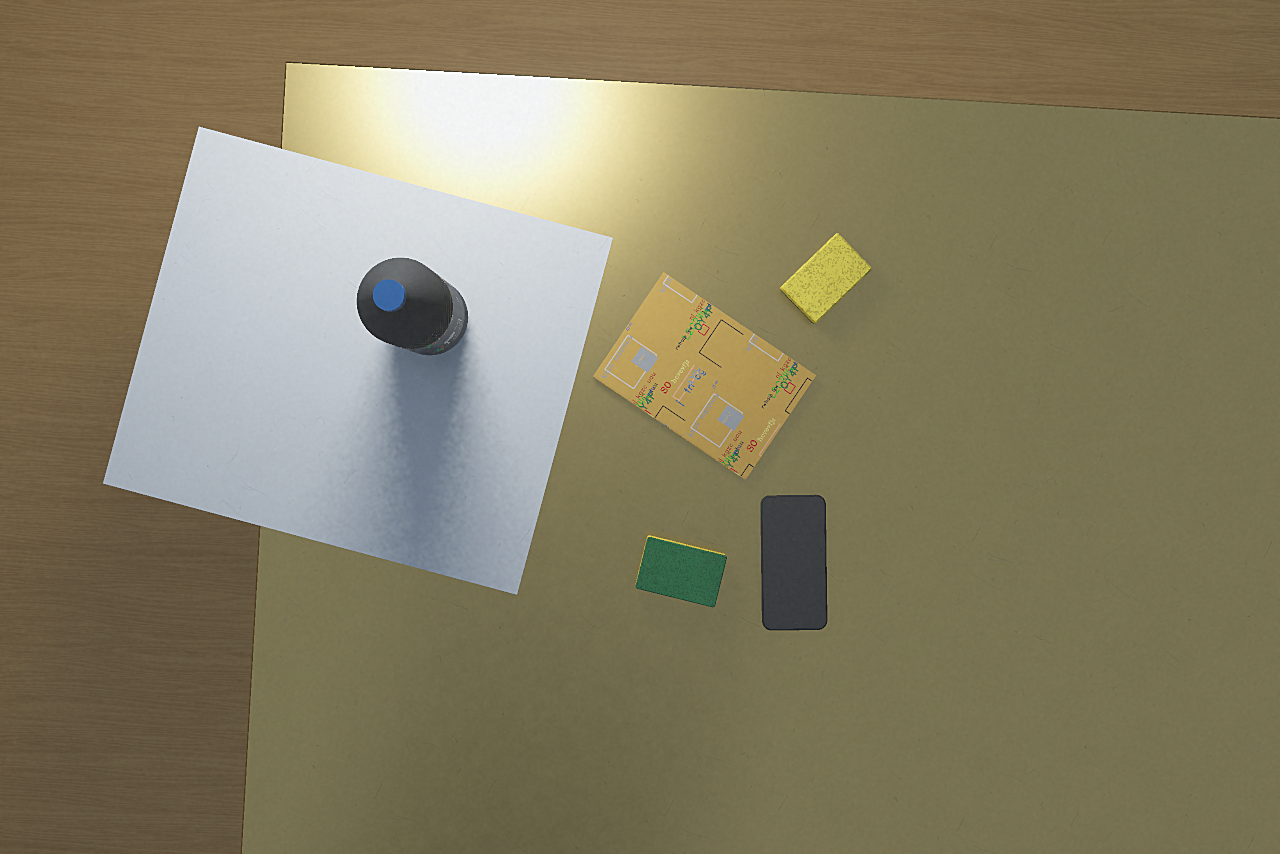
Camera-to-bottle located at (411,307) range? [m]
Somewhere near 1.61 meters.
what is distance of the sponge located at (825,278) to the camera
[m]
The sponge located at (825,278) sits about 1.86 meters away.
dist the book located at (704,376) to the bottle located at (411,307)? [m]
It comes to 0.40 meters.
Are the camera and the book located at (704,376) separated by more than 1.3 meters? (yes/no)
yes
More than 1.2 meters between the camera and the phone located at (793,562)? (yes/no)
yes
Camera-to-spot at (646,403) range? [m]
1.88 meters from the camera.
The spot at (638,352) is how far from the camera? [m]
About 1.88 meters from the camera.
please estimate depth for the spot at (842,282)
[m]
It's about 1.86 meters away.
